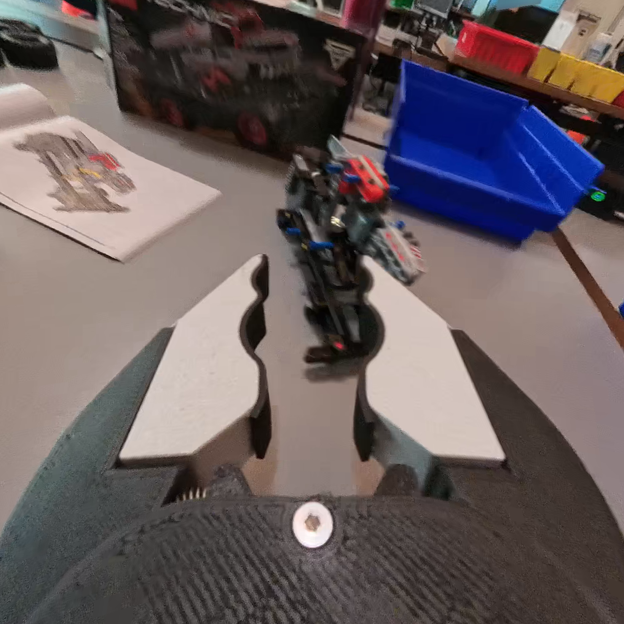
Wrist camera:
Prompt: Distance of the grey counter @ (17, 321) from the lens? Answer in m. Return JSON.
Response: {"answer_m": 0.188}

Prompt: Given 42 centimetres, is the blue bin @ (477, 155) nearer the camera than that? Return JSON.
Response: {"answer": false}

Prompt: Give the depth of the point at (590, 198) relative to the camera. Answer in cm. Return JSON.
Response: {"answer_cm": 51.5}

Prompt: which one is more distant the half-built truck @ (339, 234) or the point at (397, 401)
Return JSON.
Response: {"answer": "half-built truck @ (339, 234)"}

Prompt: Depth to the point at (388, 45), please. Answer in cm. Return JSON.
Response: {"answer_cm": 133.7}

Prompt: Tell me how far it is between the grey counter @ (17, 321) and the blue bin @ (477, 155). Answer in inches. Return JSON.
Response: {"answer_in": 26.1}

